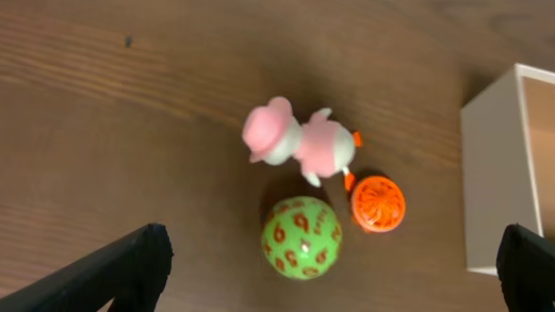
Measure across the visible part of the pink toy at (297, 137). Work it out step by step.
Real size ≈ 10.4 cm
Edges: (247, 119), (352, 158)
Size in pixels = √((352 − 247)² + (158 − 119)²) = 112 px
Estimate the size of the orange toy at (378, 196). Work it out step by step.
Real size ≈ 5.2 cm
Edges: (378, 176), (378, 231)
Size in pixels = 231 − 176 = 55 px
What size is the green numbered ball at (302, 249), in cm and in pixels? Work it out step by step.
Real size ≈ 6.3 cm
Edges: (302, 197), (302, 279)
Size in pixels = 279 − 197 = 82 px
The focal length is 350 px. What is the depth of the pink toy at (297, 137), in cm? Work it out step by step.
Depth = focal length × real size ÷ size in pixels = 350 × 10.4 ÷ 112 = 32.5 cm
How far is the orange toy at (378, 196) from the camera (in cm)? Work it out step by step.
Depth = focal length × real size ÷ size in pixels = 350 × 5.2 ÷ 55 = 33.1 cm
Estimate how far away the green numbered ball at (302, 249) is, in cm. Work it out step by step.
Depth = focal length × real size ÷ size in pixels = 350 × 6.3 ÷ 82 = 26.9 cm
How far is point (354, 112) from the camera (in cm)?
39.3
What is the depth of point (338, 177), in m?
0.356
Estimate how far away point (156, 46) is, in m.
0.373
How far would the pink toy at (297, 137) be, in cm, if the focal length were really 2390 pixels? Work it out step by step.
Depth = focal length × real size ÷ size in pixels = 2390 × 10.4 ÷ 112 = 221.9 cm
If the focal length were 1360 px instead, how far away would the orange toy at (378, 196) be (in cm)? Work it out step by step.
Depth = focal length × real size ÷ size in pixels = 1360 × 5.2 ÷ 55 = 128.6 cm
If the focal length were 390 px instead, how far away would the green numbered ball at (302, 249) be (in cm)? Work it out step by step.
Depth = focal length × real size ÷ size in pixels = 390 × 6.3 ÷ 82 = 30.0 cm
